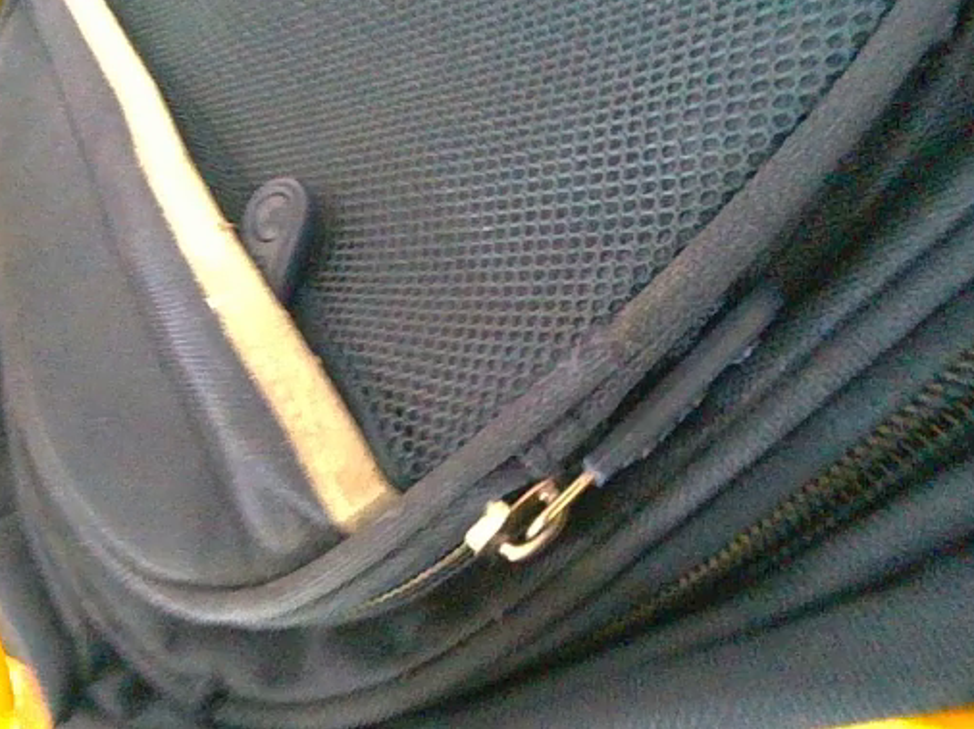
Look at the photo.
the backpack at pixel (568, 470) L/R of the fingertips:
right
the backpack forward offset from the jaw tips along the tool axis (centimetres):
1.4
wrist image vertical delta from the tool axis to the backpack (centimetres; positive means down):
-2.1
